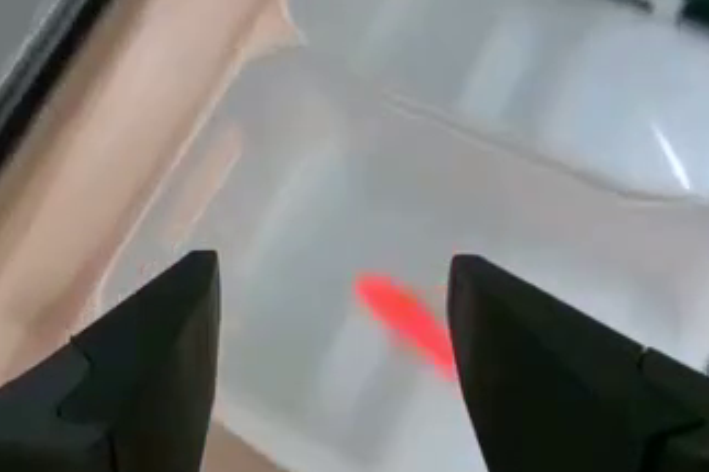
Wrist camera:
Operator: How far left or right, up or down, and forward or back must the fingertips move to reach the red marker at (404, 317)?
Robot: Estimate: 42 millimeters to the right, 108 millimeters down and 167 millimeters forward.
